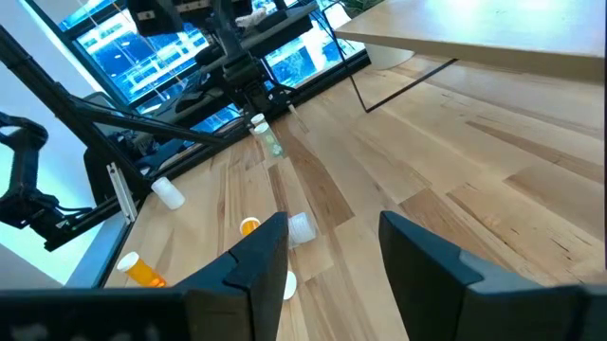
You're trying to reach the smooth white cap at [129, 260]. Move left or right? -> Looks like left.
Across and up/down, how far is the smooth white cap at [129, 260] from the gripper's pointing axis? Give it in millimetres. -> It's 239 mm to the left and 184 mm down in the gripper's frame.
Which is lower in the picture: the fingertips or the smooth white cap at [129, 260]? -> The smooth white cap at [129, 260] is lower in the picture.
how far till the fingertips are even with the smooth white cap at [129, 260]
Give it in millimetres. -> 224 mm or so.
